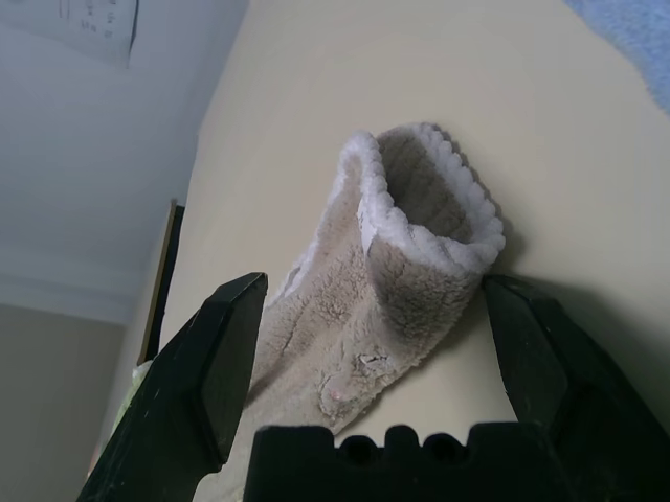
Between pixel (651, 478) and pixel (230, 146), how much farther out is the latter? 553 millimetres.
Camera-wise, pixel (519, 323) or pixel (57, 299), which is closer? Pixel (519, 323).
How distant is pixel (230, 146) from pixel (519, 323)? 580 millimetres.
